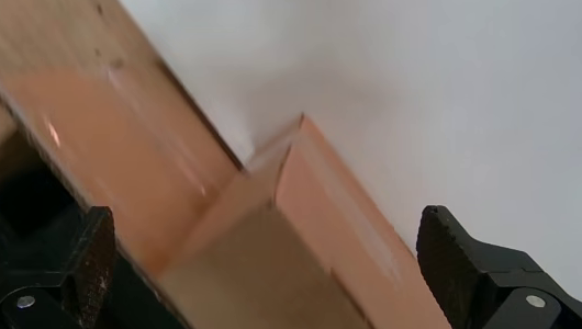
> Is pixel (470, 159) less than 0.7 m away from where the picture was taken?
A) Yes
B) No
A)
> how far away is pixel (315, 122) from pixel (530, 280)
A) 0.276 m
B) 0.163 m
A)
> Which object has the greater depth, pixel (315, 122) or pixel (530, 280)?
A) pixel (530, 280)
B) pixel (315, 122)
B)
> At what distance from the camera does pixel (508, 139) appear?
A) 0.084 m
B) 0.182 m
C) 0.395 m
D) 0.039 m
C)
